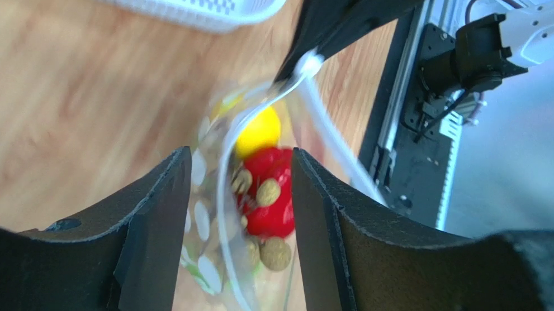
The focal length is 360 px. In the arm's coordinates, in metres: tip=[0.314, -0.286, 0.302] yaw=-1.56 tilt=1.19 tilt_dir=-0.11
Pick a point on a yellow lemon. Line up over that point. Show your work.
Yellow lemon: pixel (259, 137)
Going straight down, the gripper lands at: (168, 200)
Gap right in the image ≈ 0.070 m
Gap up in the image ≈ 0.054 m
Image right, in the arm's axes = (cos(yaw), sin(yaw)) = (cos(-1.56), sin(-1.56)) = (0.011, -1.000)
Image up, in the arm's axes = (-sin(yaw), cos(yaw)) = (1.000, 0.011)
Move = gap right · image right + gap up · image up = 0.070 · (0.011, -1.000) + 0.054 · (1.000, 0.011) = (0.055, -0.069) m
Goal = tip + move = (0.314, -0.286) + (0.055, -0.069) = (0.369, -0.355) m
Length of the move = √(0.055² + (-0.069)²) = 0.088 m
Lined up to begin with (within 0.02 m)? 0.088 ≥ 0.02, so no
